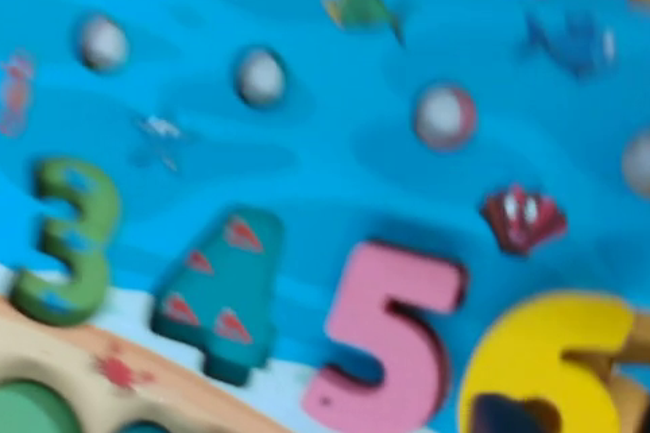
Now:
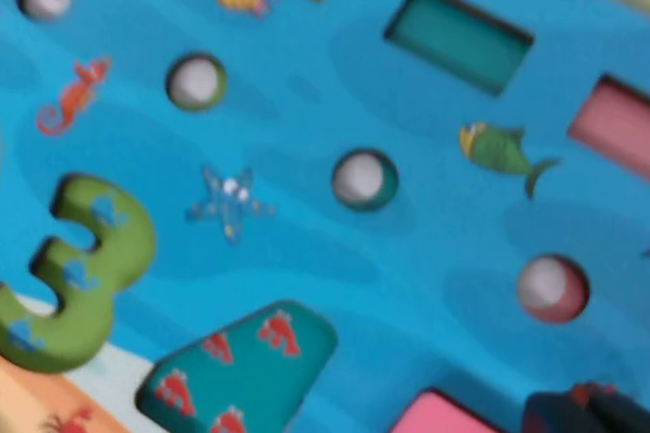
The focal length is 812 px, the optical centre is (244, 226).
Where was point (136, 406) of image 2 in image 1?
[153, 330]
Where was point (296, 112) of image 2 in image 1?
[186, 39]
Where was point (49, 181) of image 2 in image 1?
[23, 171]
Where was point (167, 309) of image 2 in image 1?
[145, 245]
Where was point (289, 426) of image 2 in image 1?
[270, 309]
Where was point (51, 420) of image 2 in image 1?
[93, 360]
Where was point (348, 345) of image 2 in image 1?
[293, 226]
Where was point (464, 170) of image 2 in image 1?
[341, 37]
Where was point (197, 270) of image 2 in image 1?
[156, 205]
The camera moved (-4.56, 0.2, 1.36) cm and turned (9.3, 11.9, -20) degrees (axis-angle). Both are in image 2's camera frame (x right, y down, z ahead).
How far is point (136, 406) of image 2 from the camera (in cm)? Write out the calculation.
In image 1: (153, 330)
Lens distortion: small
Corrected for the turn = (153, 330) rotated by (-9.3, -11.9, 20) degrees = (-85, 403)
Disparity in x = -85 - 136 = -221 px
Pixels from centre = -85 - 244 = -329 px
Depth = (focal length * move right - pixels from centre * move ahead) / disparity = (812 * (-4.56) - (-329) * 1.36) / (-221) = (-3702.72 - (-447.44)) / (-221) = -3255.28 / (-221) = 14.7 cm
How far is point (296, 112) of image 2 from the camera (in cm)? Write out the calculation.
In image 1: (186, 39)
Lens distortion: small
Corrected for the turn = (186, 39) rotated by (-9.3, -11.9, 20) degrees = (64, 131)
Disparity in x = 64 - 296 = -232 px
Pixels from centre = 64 - 244 = -180 px
Depth = (focal length * move right - pixels from centre * move ahead) / disparity = (812 * (-4.56) - (-180) * 1.36) / (-232) = (-3702.72 - (-244.8)) / (-232) = -3457.92 / (-232) = 14.9 cm
